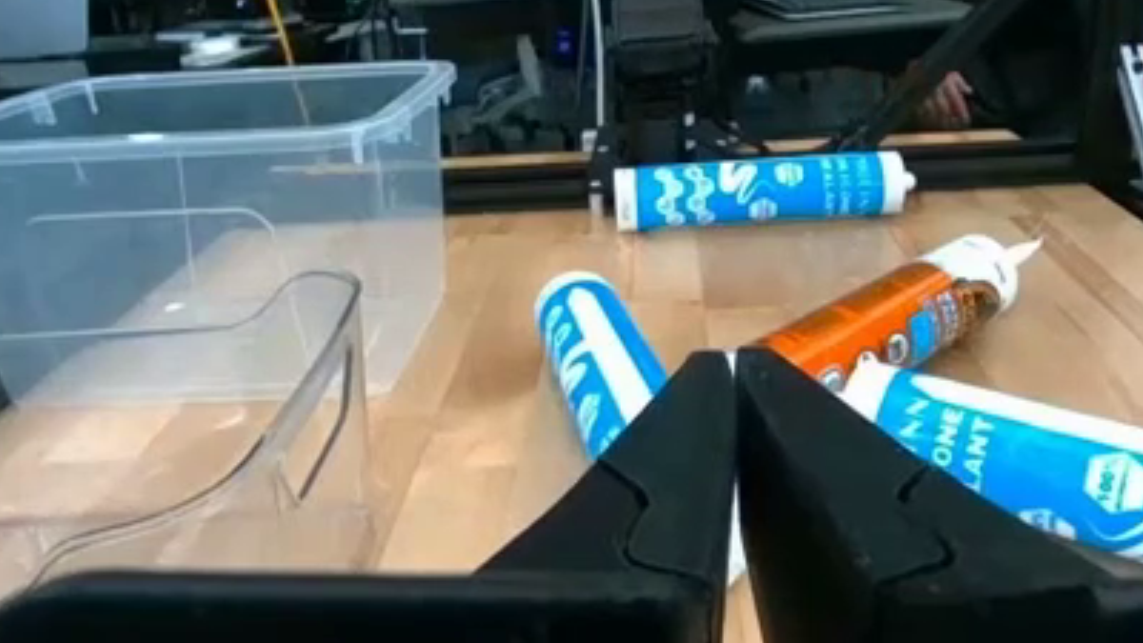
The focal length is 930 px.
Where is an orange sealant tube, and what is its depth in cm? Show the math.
Location: (944, 292)
Edge pixels: (887, 274), (928, 356)
Size in pixels = √((928 − 887)² + (356 − 274)²) = 92 px
Real size ≈ 4.7 cm
Depth = focal length × real size / size in pixels = 930 × 4.7 / 92 = 47.5 cm
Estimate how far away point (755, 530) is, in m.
0.09
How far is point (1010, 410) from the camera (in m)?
0.38
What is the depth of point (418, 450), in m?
0.45
